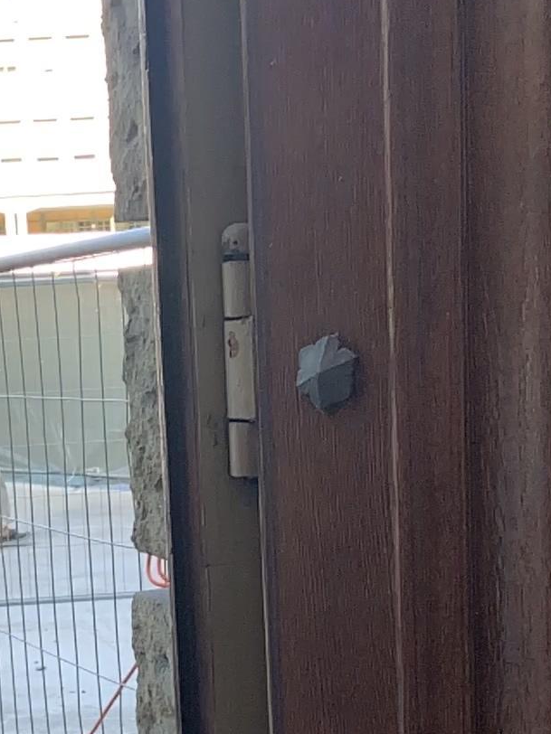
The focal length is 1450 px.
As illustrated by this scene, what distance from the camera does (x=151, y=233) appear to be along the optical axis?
1380 mm

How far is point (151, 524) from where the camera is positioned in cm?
139

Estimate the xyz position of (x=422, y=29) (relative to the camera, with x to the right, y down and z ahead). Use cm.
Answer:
(11, -26, 117)

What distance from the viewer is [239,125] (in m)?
1.30

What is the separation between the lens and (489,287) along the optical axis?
3.81 ft

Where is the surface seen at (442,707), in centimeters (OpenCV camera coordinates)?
(14, 29, 120)

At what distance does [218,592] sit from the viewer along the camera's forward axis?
1345 millimetres

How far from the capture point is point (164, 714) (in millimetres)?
1413

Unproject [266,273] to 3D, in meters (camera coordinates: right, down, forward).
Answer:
(-0.01, -0.08, 1.27)

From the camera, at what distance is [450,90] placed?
1.17m

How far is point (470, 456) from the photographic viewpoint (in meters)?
1.18

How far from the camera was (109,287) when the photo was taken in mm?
2903
